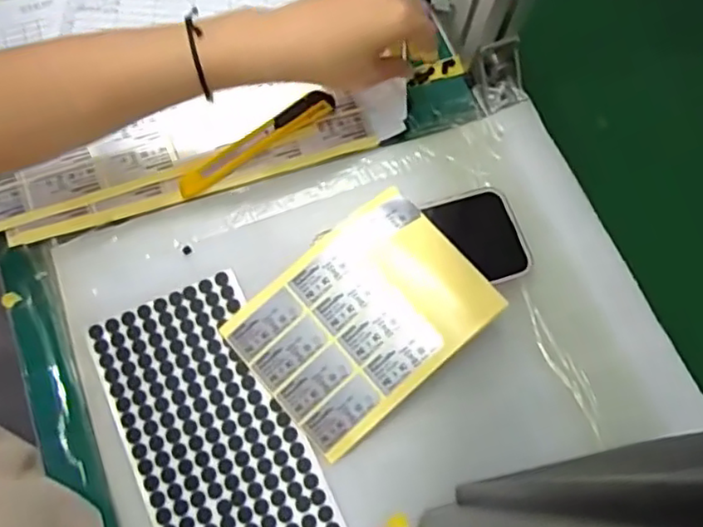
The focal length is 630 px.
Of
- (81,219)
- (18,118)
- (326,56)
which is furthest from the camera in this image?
(81,219)

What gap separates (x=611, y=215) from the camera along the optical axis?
24.82 inches

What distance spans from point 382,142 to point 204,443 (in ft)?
0.867

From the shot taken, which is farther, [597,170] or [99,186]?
[597,170]

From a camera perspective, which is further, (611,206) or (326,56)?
(611,206)

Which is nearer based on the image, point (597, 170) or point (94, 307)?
point (94, 307)

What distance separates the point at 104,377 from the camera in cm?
42.8

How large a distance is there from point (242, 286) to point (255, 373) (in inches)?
2.50

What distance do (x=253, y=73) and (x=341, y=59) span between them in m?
0.059

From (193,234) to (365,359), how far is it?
0.160m

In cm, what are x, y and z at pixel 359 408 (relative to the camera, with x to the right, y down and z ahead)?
(0.5, 9.5, 41.7)

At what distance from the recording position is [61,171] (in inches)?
18.79

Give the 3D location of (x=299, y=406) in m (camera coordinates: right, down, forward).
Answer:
(-0.035, 0.095, 0.424)

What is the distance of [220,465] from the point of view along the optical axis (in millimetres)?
413

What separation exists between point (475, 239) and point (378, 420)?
14.9cm

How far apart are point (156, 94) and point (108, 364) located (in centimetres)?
18.3

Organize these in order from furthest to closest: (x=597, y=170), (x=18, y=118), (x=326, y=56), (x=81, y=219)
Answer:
(x=597, y=170)
(x=81, y=219)
(x=326, y=56)
(x=18, y=118)

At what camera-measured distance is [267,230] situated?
47.4 centimetres

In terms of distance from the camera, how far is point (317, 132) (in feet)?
1.668

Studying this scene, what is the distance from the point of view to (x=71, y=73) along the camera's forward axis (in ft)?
1.210

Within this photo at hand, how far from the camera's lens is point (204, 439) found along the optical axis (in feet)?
1.372

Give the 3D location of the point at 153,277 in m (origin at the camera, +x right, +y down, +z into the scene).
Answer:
(-0.142, 0.010, 0.454)

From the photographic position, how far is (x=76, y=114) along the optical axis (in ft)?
1.237
